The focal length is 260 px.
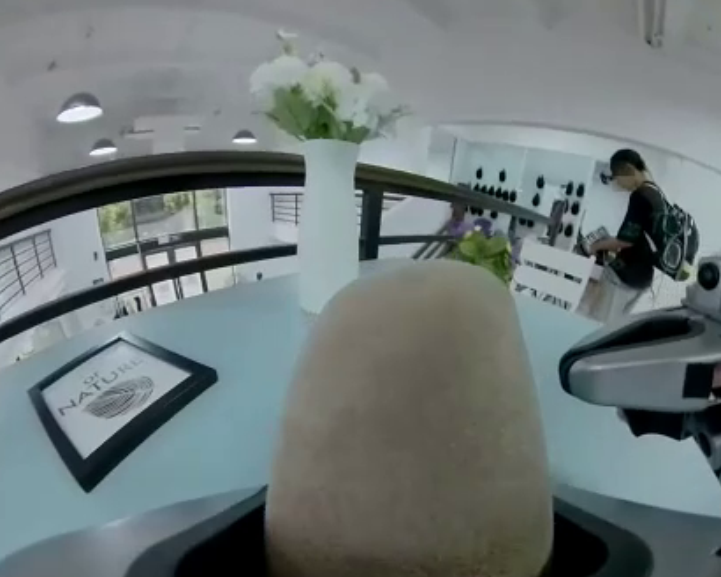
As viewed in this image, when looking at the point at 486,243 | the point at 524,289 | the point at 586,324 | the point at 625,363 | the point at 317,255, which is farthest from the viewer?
the point at 524,289

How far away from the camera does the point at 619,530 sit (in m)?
0.026

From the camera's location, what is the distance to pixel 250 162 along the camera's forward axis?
0.577 m

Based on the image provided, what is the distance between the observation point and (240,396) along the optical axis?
0.225 m

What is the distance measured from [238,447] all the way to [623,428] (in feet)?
1.228

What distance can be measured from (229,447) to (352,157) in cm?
35.8

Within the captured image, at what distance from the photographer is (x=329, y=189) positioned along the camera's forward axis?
14.08 inches

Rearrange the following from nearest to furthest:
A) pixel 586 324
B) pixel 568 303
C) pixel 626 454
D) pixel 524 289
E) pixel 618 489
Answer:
pixel 618 489
pixel 626 454
pixel 586 324
pixel 568 303
pixel 524 289

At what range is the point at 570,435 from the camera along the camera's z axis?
17.4 cm

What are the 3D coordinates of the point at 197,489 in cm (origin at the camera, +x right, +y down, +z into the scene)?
(-11.6, 12.6, 13.4)

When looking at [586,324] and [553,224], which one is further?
[553,224]

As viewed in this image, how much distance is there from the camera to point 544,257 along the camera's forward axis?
116.2cm

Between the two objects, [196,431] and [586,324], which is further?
[586,324]

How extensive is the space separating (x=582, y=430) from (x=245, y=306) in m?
0.478

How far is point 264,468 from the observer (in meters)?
0.155

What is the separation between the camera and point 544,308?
0.516 meters

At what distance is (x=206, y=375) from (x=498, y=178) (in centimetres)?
558.5

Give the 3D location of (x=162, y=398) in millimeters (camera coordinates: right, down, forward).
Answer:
(-184, 89, 203)

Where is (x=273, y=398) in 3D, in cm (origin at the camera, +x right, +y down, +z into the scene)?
(-8.2, 9.7, 22.5)

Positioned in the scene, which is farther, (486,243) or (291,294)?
(291,294)

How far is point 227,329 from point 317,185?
223mm

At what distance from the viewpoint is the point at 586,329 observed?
418 mm

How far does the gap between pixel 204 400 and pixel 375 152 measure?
209.24 inches
